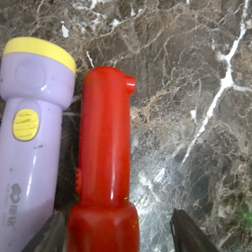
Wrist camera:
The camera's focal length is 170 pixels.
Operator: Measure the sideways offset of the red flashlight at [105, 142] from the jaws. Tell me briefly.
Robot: 7 millimeters left, approximately.
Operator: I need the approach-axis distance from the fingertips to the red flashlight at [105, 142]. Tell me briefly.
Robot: That'd be 28 millimeters.
